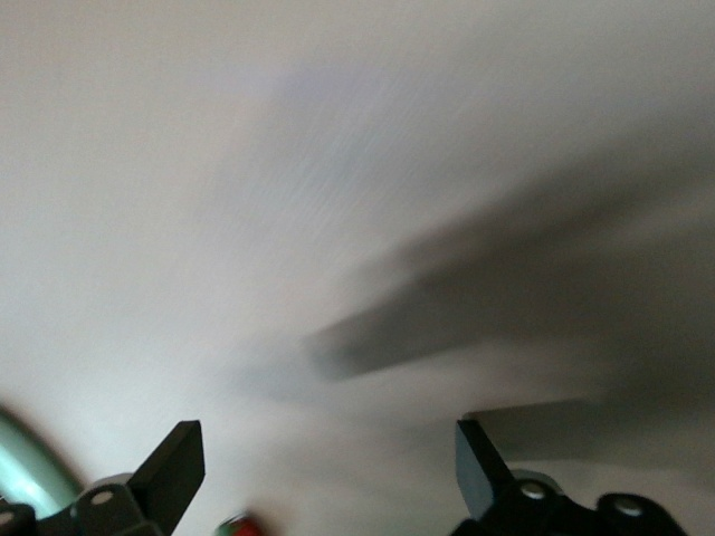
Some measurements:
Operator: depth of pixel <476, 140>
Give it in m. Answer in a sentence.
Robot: Pixel <476, 140> sits 0.095 m from the camera.
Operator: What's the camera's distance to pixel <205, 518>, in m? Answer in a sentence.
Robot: From where the picture was taken, pixel <205, 518> is about 0.302 m away.
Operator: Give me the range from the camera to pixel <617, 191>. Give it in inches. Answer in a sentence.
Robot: Relative to the camera, pixel <617, 191> sits at a depth of 3.4 in.
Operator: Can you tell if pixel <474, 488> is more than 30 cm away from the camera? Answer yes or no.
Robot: no
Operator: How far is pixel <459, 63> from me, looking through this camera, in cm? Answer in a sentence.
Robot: From the viewpoint of this photo, pixel <459, 63> is 8.9 cm away.
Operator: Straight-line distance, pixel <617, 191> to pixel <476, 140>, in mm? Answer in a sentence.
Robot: The straight-line distance between pixel <617, 191> and pixel <476, 140> is 30 mm.
